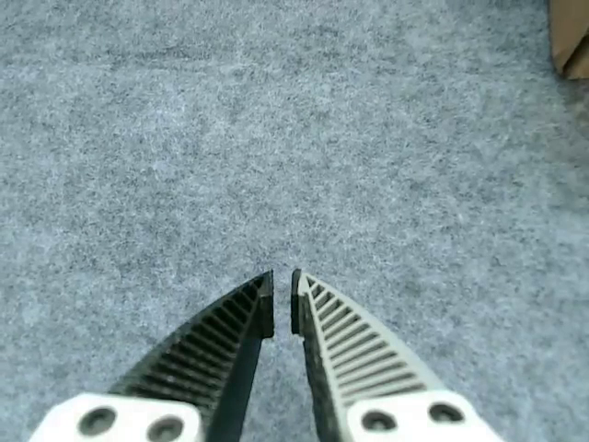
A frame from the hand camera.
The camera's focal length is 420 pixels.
Q: How far is the spot at pixel column 158, row 125 from where the picture was taken? In inches, please.
A: 6.5 inches
Q: Tell me the distance between the camera and the spot at pixel column 460, row 21. In inches, please.
A: 6.3 inches
Q: What's the z-distance of the spot at pixel column 518, row 46 from the camera? In inches, please.
A: 6.2 inches
Q: From this vantage point, how far off is the spot at pixel column 47, row 222? In inches, please.
A: 6.5 inches
Q: How far would I have to move to get from the spot at pixel column 284, row 237 to the spot at pixel column 515, row 95 in a straight line? In inches, please.
A: 3.9 inches
